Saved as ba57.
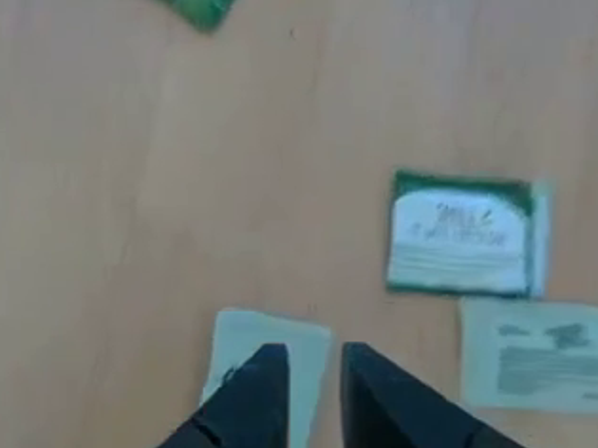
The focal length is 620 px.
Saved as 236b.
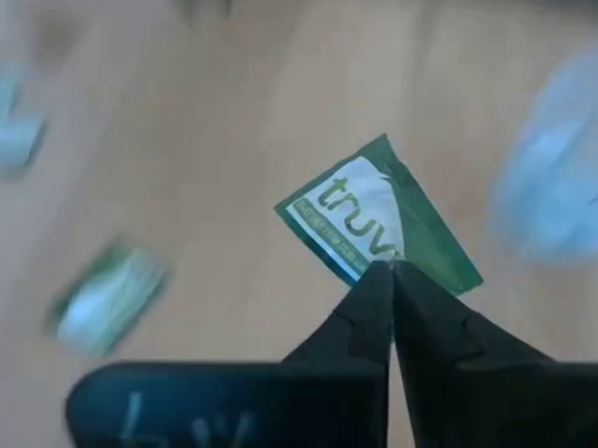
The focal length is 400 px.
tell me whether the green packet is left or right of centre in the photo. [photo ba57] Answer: Right.
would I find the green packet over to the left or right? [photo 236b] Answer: Left.
